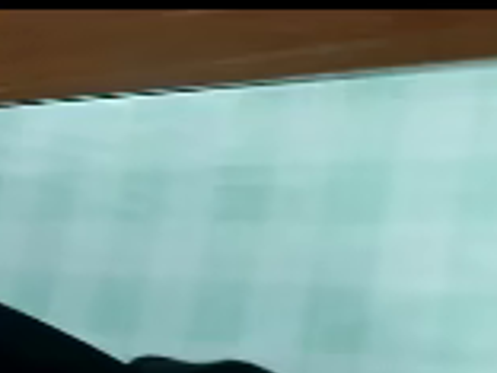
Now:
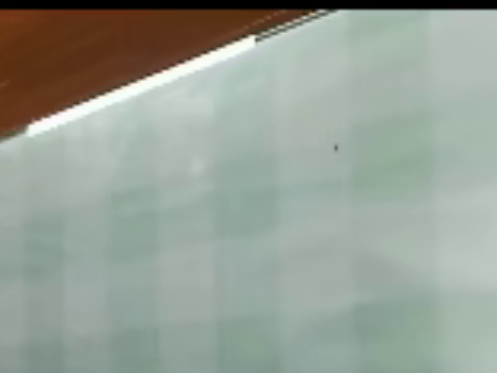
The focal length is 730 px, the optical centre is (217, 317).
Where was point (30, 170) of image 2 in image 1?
[140, 126]
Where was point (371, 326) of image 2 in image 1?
[453, 308]
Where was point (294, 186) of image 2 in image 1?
[403, 189]
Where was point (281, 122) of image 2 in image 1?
[400, 138]
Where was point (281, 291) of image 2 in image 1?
[377, 269]
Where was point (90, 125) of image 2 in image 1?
[212, 102]
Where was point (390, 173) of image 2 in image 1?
[489, 195]
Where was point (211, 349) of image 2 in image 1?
[302, 305]
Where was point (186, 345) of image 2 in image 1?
[277, 300]
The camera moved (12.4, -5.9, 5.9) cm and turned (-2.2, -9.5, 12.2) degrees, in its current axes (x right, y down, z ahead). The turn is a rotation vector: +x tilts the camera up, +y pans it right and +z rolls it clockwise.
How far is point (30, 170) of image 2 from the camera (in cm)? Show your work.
Match in image 1: (140, 126)
Lens distortion: small
Corrected for the turn = (140, 126) rotated by (2.2, 9.5, -12.2) degrees = (219, 105)
Shift in x = 219 - 30 = 189 px
Pixels from centre = 219 - 217 = 2 px
Depth = (focal length * move right - pixels from centre * move ahead) / shift = (730 * 12.4 - 2 * 5.9) / 189 = (9052 - 11.8) / 189 = 9040.2 / 189 = 47.8 cm
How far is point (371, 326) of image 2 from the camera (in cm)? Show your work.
Match in image 1: (453, 308)
Lens distortion: small
Corrected for the turn = (453, 308) rotated by (2.2, 9.5, -12.2) degrees = (584, 212)
Shift in x = 584 - 371 = 213 px
Pixels from centre = 584 - 217 = 367 px
Depth = (focal length * move right - pixels from centre * move ahead) / shift = (730 * 12.4 - 367 * 5.9) / 213 = (9052 - 2165.3) / 213 = 6886.7 / 213 = 32.3 cm
